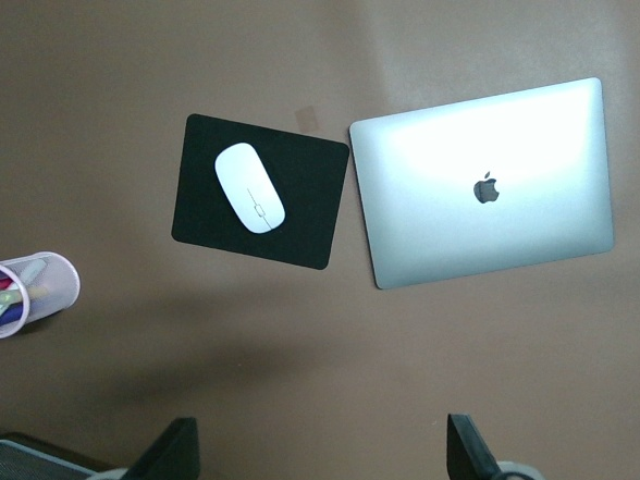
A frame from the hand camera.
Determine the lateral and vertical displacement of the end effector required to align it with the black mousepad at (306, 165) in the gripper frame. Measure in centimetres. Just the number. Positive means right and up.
(-4.7, 15.4)
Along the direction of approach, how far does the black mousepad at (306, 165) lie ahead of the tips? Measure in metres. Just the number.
0.377
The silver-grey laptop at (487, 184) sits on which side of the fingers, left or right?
right
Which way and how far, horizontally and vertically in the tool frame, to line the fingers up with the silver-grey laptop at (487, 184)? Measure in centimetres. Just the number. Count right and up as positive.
(17.6, 13.1)
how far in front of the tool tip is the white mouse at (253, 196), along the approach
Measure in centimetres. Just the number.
36.0
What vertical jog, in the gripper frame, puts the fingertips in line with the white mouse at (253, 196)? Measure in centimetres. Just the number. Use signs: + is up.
11.6
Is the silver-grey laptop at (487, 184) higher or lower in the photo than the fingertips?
Higher.
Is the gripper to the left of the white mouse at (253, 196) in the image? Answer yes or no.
No.
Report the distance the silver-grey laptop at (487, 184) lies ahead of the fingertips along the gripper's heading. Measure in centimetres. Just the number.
36.6
